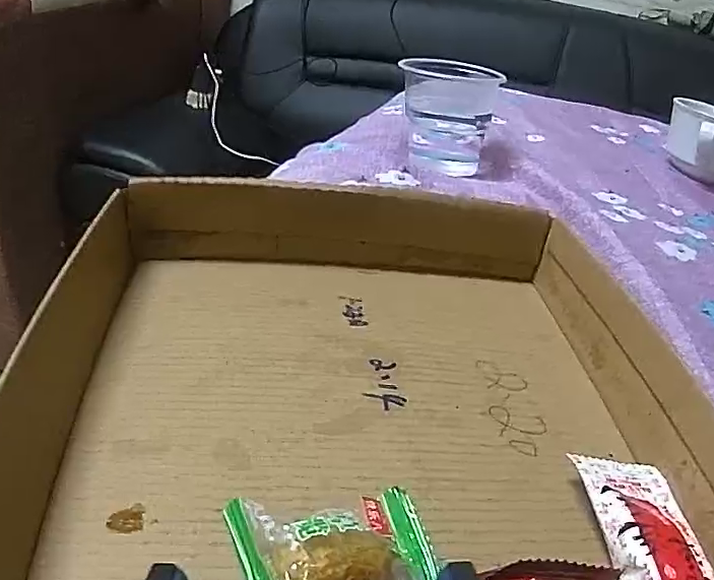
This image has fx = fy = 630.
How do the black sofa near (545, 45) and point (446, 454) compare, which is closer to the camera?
point (446, 454)
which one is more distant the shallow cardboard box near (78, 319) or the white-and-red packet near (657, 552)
the shallow cardboard box
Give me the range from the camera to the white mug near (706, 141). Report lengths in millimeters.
488 millimeters
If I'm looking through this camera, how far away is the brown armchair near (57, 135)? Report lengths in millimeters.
1208 millimeters
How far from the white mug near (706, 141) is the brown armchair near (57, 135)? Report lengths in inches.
47 inches
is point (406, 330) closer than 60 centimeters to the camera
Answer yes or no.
yes
